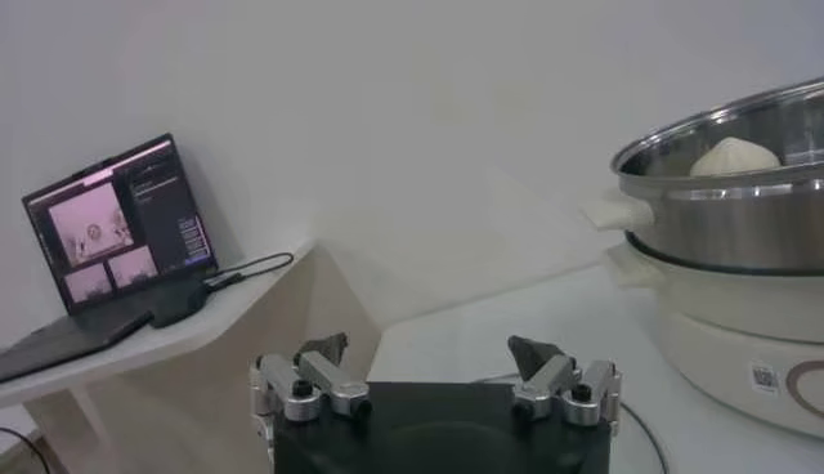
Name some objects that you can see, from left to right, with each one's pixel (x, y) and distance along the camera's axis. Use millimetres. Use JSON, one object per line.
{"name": "black laptop", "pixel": [121, 235], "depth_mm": 763}
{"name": "white steamed bun", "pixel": [731, 155], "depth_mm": 410}
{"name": "white electric cooker", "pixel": [755, 345], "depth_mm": 317}
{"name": "stainless steel steamer pot", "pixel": [771, 222], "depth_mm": 270}

